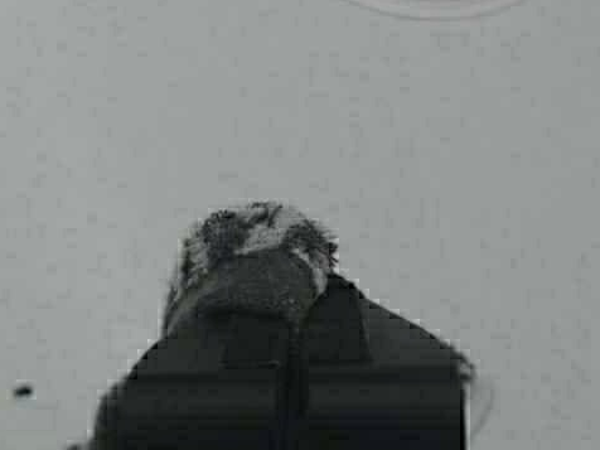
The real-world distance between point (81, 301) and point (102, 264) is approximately 29 millimetres.
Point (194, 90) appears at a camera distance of 596 millimetres.
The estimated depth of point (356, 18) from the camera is 647 millimetres.
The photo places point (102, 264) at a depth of 499 millimetres.
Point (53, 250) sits 506 millimetres from the camera.
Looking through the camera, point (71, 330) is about 470 millimetres away.
